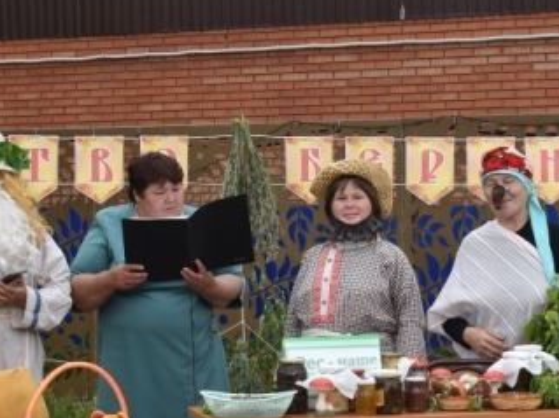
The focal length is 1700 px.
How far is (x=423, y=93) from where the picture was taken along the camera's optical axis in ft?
49.8

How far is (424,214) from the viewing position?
14.0 m

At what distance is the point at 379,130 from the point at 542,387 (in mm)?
8240

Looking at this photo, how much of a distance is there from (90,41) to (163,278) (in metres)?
8.99

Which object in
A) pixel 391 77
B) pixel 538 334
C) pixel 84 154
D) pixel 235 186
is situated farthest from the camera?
pixel 391 77

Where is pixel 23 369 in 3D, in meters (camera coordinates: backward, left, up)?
(-6.60, 0.98, -0.62)

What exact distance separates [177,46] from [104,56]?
0.74m

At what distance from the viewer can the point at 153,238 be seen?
7.52 m

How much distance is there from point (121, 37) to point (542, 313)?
33.2 feet

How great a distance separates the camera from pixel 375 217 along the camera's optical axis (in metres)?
7.38

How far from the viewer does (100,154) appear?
1266 cm

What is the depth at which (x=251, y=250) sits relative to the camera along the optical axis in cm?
751

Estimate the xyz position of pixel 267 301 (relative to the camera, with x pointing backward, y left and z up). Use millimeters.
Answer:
(-11002, 79, -601)

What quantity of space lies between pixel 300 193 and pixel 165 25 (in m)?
4.23

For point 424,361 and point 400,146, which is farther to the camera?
point 400,146

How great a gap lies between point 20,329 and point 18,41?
9530 mm

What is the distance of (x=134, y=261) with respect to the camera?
757cm

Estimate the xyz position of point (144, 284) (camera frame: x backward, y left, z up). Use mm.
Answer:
(-7697, 607, -340)

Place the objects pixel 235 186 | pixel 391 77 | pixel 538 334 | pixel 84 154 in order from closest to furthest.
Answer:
pixel 538 334
pixel 235 186
pixel 84 154
pixel 391 77

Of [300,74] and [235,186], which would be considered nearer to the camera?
[235,186]

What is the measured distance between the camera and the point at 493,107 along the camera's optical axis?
14.9 meters

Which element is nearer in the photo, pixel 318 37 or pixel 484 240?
pixel 484 240

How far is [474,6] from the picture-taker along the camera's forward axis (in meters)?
15.1
